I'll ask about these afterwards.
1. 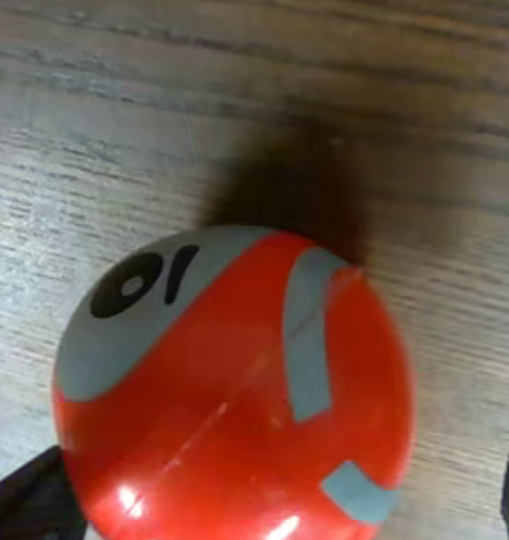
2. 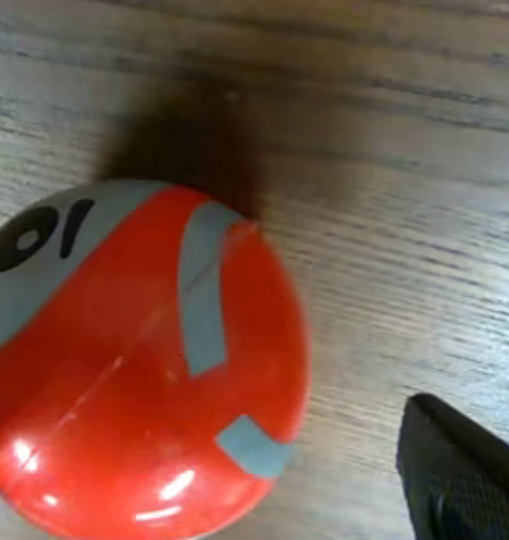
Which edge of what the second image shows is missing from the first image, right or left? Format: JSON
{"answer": "right"}
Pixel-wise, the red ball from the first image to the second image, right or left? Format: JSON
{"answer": "left"}
